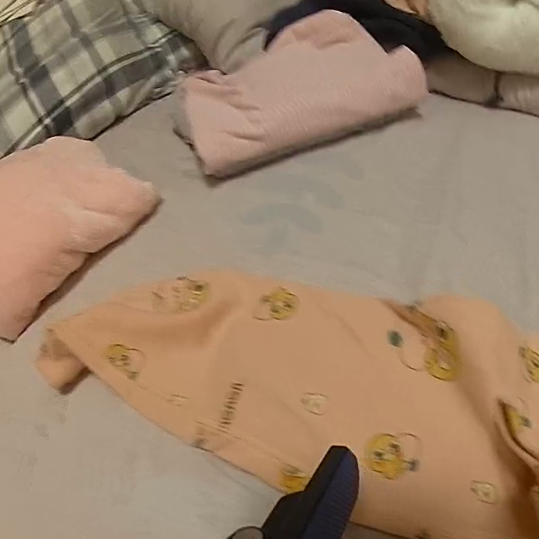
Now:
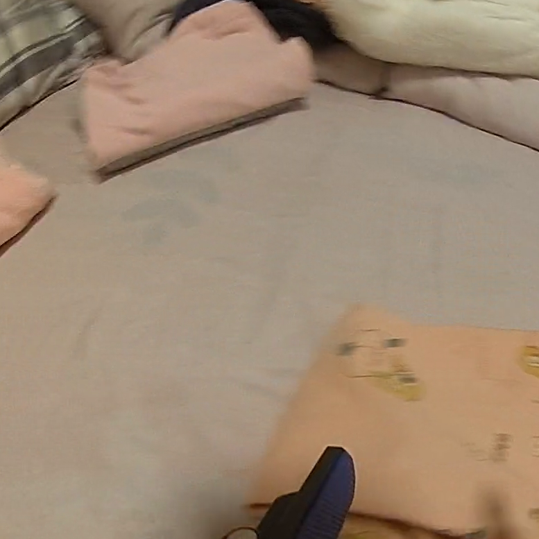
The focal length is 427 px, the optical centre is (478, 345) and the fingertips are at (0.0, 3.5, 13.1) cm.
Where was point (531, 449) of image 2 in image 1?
out of view
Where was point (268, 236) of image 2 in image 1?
[401, 243]
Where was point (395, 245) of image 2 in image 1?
[532, 254]
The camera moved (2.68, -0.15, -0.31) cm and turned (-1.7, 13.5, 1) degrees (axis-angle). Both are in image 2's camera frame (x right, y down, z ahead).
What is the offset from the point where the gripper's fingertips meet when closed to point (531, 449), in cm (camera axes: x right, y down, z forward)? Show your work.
Match in image 1: out of view, so can't triangulate
Estimated depth ~ 23.8 cm
Right of the camera = (x - centre x) * depth / focal length = (531 - 478) * 23.8 / 427 = 3.0 cm
Down from the camera = (y - centre y) * depth / focal length = (449 - 345) * 23.8 / 427 = 5.8 cm
Offset = (right, down, depth) - fingertips = (3.0, 5.8, 23.8) - (0.0, 3.5, 13.1) = (3.0, 2.3, 10.7) cm
Between the fingers? no
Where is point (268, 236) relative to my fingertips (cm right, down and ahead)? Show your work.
Match in image 1: (401, 243)
Lens distortion: too large to triangulate
Estimated depth ~ 27.0 cm
Right of the camera ~ -14.9 cm
Down from the camera ~ -7.7 cm
Offset = (right, down, depth) - fingertips = (-14.9, -7.7, 27.0) - (0.0, 3.5, 13.1) = (-14.9, -11.2, 13.9) cm
Between the fingers? no
